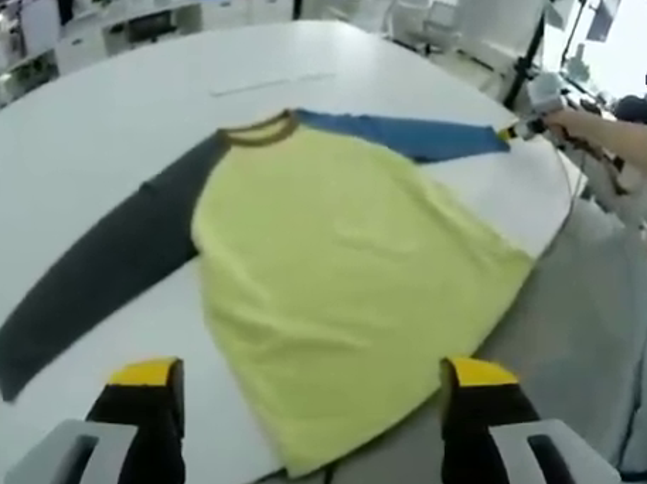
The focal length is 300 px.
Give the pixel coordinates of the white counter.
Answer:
(57, 143)

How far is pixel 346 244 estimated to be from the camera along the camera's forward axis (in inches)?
12.76

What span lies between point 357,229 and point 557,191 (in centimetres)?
46.6

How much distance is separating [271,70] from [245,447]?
2.307 feet

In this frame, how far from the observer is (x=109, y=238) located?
0.286m

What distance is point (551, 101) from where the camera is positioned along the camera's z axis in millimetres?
389

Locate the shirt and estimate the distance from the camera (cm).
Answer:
(340, 256), 31.3 cm

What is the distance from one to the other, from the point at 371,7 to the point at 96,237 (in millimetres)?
2636

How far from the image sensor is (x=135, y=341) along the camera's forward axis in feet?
0.741

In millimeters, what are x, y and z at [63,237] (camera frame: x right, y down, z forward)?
(-330, -4, 275)

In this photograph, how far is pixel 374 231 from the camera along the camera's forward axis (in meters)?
0.340

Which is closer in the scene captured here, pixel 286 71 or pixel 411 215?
pixel 411 215

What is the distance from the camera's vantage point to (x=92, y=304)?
0.235m

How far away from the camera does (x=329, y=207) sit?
35.5cm

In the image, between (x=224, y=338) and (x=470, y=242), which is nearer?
(x=224, y=338)

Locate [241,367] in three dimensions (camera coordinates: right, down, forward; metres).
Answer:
(-0.068, 0.106, 0.230)

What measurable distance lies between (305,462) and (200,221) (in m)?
0.261

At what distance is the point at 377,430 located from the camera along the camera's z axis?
0.687 ft

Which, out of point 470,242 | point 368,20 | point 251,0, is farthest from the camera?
point 368,20
